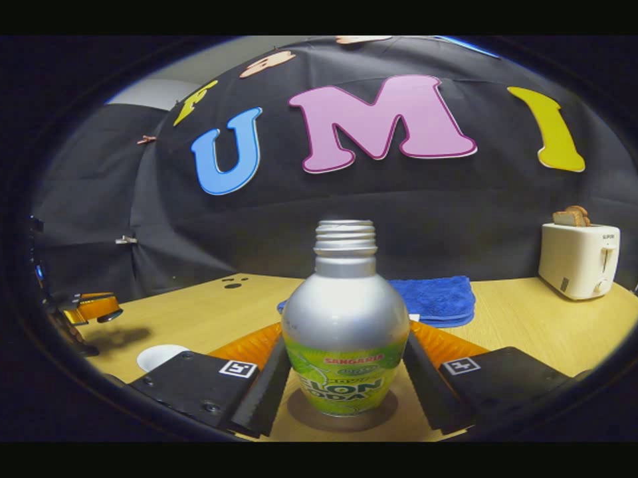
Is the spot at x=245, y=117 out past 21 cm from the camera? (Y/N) Y.
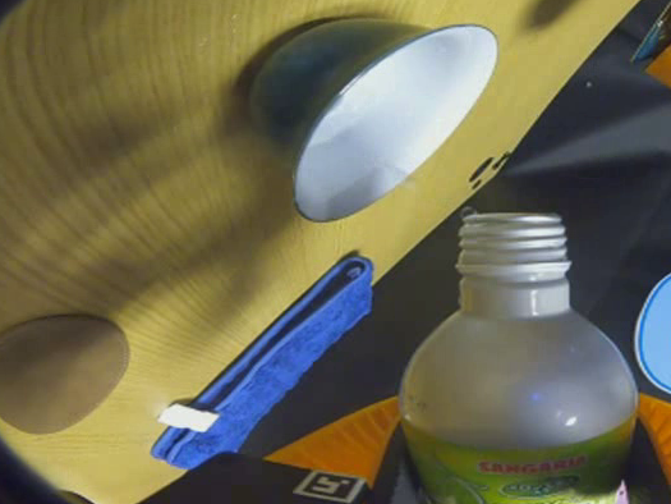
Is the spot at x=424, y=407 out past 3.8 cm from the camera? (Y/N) Y.
